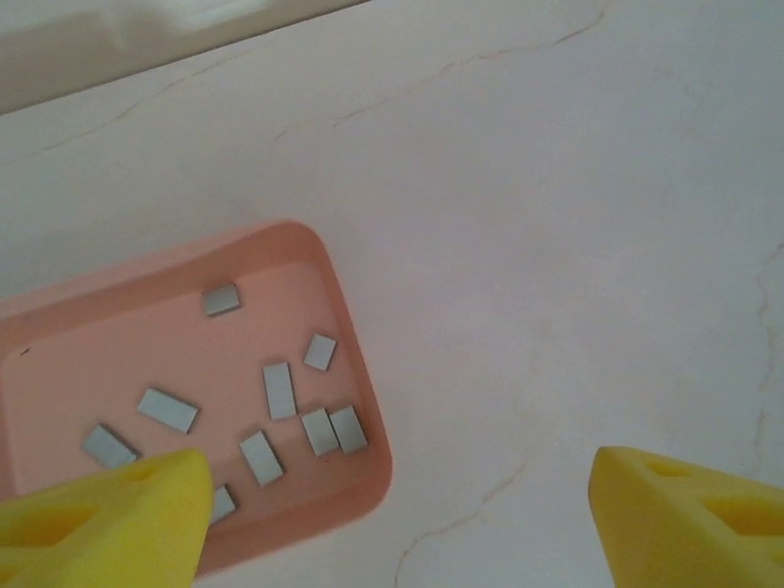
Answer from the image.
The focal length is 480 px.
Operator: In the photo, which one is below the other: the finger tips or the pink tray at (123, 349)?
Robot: the finger tips
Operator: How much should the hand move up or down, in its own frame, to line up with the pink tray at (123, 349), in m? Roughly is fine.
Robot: 0.06 m down
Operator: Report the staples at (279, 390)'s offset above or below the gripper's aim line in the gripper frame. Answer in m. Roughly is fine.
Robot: 0.07 m down
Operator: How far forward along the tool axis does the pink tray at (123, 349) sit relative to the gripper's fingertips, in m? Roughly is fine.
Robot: ~0.13 m
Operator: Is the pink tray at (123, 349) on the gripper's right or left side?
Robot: left
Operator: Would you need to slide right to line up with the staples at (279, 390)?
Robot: no
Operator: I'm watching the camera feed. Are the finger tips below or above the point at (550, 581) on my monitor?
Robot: above
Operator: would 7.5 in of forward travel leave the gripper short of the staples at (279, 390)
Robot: no
